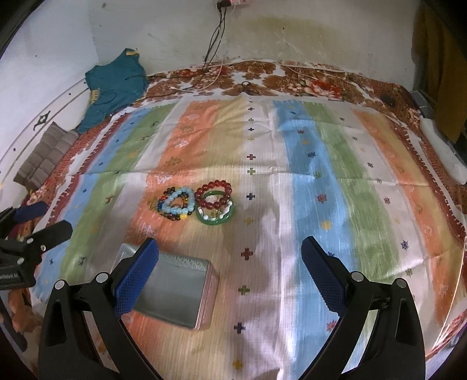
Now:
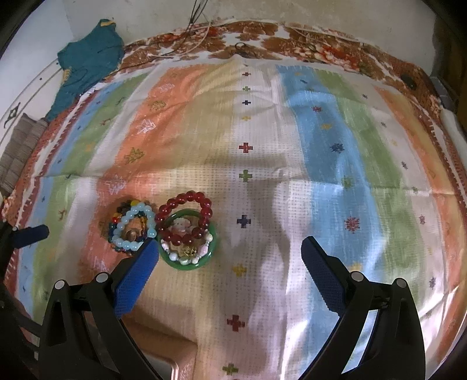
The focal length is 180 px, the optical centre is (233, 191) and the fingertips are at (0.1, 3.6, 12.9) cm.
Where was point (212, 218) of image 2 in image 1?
[231, 194]
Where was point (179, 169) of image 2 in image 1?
[210, 168]
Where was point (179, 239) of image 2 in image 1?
[210, 205]
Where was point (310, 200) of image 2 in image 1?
[292, 184]
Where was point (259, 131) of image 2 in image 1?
[260, 146]
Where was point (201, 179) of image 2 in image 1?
[224, 173]
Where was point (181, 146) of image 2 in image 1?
[209, 156]
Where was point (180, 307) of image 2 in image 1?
[209, 247]
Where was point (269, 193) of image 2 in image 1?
[266, 180]
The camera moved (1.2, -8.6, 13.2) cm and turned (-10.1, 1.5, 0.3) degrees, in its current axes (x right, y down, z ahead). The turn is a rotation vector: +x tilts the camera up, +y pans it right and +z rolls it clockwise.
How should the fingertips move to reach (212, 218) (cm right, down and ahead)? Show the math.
In image 1: (231, 194)
Lens distortion: small
Corrected for the turn = (231, 194) rotated by (10.1, -1.5, -0.3) degrees = (226, 162)
Disparity in y = 162 - 218 = -56 px
Pixels from centre = 162 - 191 = -29 px
Depth = (focal length × move down - pixels from centre × move ahead) / disparity = (180 × (-8.6) - (-29) × 13.2) / (-56) = (-1548 - (-382.8)) / (-56) = -1165.2 / (-56) = 20.8 cm
Right of the camera = (x - centre x) × depth / focal length = (212 - 233) × 20.8 / 180 = -2.4 cm
Down from the camera = (y - centre y) × depth / focal length = (218 - 191) × 20.8 / 180 = 3.1 cm
Offset = (right, down, depth) - fingertips = (-2.4, 3.1, 20.8) - (0.1, 3.6, 12.9) = (-2.5, -0.5, 7.9) cm
Between the fingers? no
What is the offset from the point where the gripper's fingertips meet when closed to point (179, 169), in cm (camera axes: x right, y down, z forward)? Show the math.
In image 1: (210, 168)
Lens distortion: small
Corrected for the turn = (210, 168) rotated by (10.1, -1.5, -0.3) degrees = (204, 135)
Disparity in y = 135 - 169 = -34 px
Pixels from centre = 135 - 191 = -56 px
Depth = (focal length × move down - pixels from centre × move ahead) / disparity = (180 × (-8.6) - (-56) × 13.2) / (-34) = (-1548 - (-739.2)) / (-34) = -808.8 / (-34) = 23.8 cm
Right of the camera ≈ -7.4 cm
Down from the camera ≈ -2.9 cm
Offset = (right, down, depth) - fingertips = (-7.4, -2.9, 23.8) - (0.1, 3.6, 12.9) = (-7.5, -6.5, 10.9) cm
Between the fingers? no
